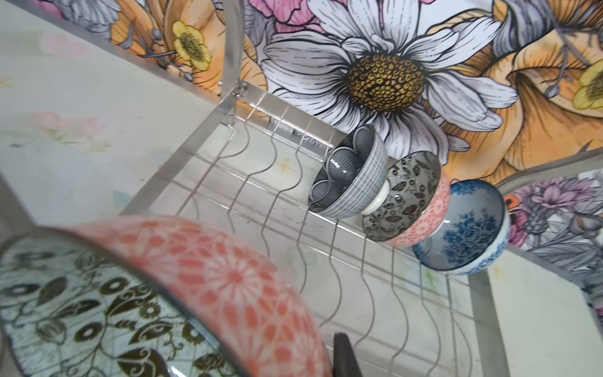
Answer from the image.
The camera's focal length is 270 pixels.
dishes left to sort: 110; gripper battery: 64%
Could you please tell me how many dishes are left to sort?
There are 110 dishes left to sort.
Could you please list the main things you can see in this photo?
I can see several patterned bowls, a metal wire dish rack and a backdrop printed with large flowers.
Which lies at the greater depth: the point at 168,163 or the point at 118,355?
The point at 168,163, it's more distant.
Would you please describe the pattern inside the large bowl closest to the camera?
It has dark leaves, stems and small round flowers on a pale background.
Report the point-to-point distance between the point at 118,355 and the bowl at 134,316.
Around 1.6 cm.
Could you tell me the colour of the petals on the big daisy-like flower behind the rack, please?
White with grey shading
